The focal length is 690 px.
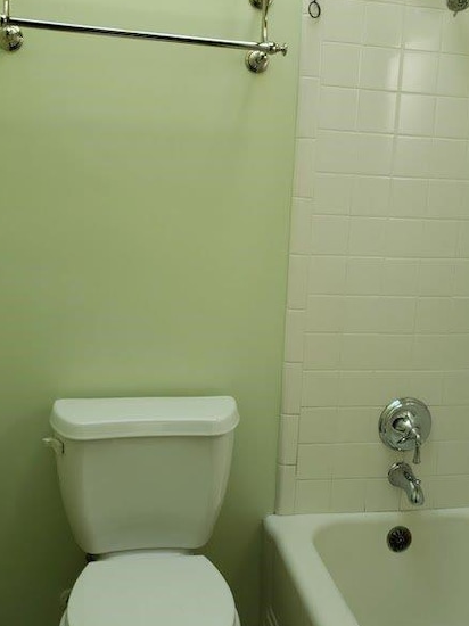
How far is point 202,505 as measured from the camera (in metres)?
1.80

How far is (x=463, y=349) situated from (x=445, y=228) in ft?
1.23

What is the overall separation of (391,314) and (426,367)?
8.0 inches

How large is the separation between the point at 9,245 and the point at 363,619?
1.47 m

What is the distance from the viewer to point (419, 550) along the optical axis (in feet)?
6.80

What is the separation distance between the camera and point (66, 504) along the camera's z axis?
1782 millimetres

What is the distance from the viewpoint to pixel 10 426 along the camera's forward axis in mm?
1903

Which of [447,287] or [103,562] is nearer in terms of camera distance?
[103,562]

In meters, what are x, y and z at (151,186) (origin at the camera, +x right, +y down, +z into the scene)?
(-0.22, -0.34, 1.85)

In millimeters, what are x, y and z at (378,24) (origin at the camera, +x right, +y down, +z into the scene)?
(387, -773, 1852)

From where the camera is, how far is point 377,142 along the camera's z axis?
190 cm

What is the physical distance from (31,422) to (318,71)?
123 cm

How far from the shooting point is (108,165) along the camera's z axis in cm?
182

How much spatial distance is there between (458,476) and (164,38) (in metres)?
1.52

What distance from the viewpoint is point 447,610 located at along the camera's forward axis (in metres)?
2.04

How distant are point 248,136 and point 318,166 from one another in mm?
206

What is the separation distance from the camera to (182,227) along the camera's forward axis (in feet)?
6.17

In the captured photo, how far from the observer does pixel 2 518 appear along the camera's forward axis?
6.39 feet

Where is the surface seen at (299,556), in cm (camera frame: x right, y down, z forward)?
(18, 65, 181)

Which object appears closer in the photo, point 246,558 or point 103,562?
point 103,562
